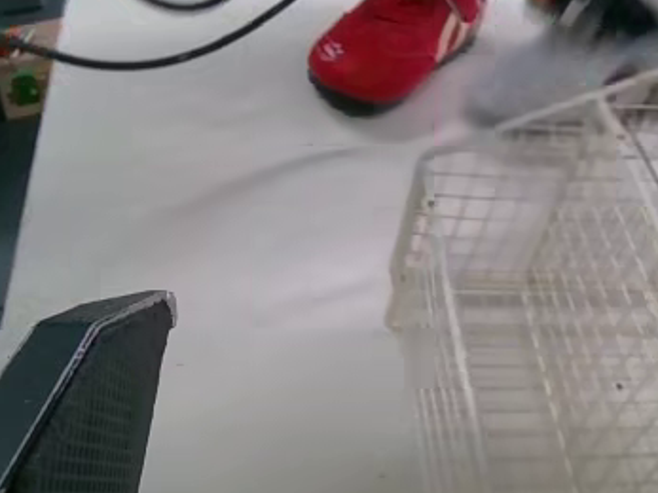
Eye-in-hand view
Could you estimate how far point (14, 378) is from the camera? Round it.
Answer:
Maybe 7 cm.
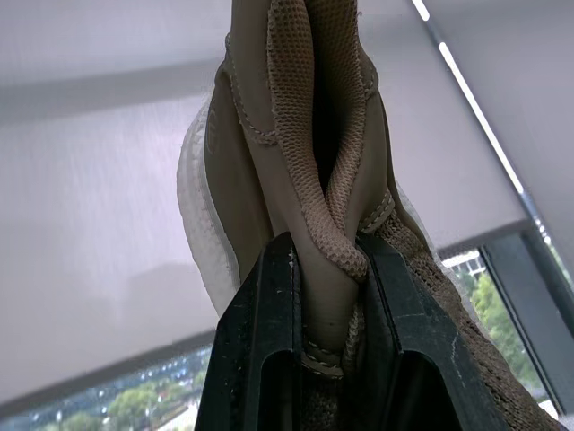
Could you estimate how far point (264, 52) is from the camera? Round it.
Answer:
Maybe 7 cm.
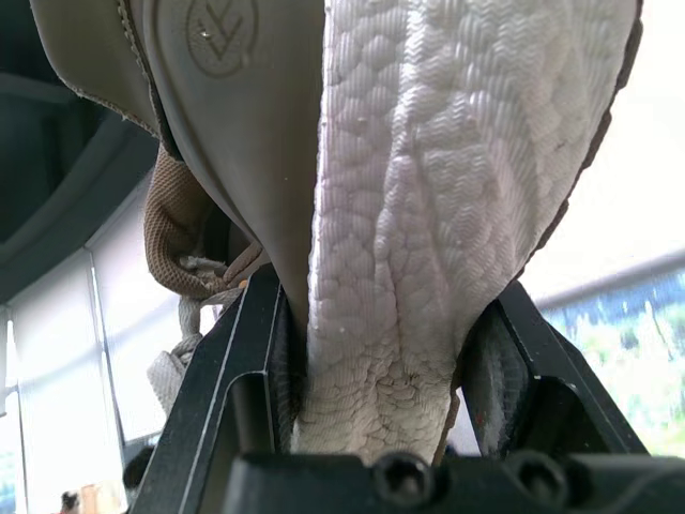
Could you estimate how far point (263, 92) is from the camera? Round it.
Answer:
Maybe 6 cm.
